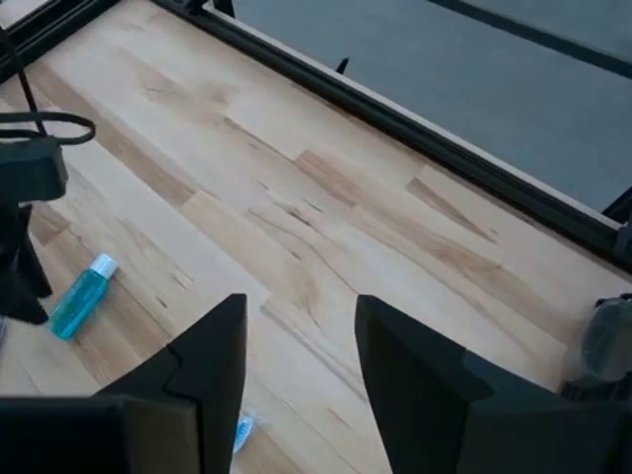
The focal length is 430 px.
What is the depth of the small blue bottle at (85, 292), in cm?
41.2
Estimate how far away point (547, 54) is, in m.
1.599
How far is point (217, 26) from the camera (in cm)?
60.1
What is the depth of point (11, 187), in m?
0.291
